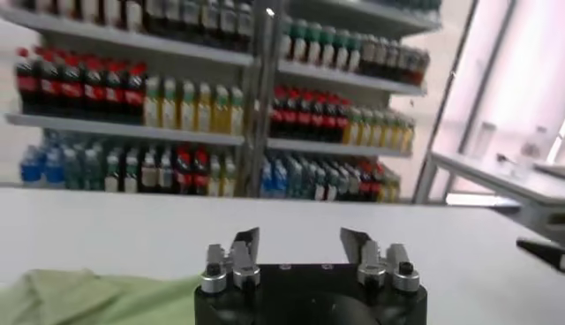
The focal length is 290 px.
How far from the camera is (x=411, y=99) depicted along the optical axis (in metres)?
1.669

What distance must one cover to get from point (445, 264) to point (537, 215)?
2.750 feet

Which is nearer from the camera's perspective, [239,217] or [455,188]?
[239,217]

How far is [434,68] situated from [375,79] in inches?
15.79

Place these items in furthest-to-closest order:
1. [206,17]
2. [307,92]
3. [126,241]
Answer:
1. [307,92]
2. [206,17]
3. [126,241]

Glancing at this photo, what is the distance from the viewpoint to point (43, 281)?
0.995ft

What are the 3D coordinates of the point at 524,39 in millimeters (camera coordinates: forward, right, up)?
(2244, 1874, 985)

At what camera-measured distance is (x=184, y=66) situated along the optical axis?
4.691ft

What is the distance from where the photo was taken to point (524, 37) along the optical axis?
2240 mm

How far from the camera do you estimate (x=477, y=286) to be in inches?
18.14

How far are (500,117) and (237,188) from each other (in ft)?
7.709

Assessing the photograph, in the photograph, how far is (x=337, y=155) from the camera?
5.821ft

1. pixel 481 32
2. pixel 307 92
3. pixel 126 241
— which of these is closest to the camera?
pixel 126 241

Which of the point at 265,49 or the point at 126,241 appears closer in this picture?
the point at 126,241

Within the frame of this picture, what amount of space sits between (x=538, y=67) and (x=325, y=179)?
2.208 m

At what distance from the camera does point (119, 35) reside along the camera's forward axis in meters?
1.082

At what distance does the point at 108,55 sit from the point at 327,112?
41.87 inches

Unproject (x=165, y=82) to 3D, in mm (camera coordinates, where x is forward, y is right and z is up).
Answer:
(1245, -517, 357)

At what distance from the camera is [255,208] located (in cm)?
55.4

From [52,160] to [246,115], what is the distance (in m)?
0.801

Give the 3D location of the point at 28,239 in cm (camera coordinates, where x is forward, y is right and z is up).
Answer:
(36.5, -32.7, -9.4)

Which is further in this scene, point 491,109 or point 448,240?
point 491,109

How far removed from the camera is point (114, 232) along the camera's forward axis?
41.1 centimetres
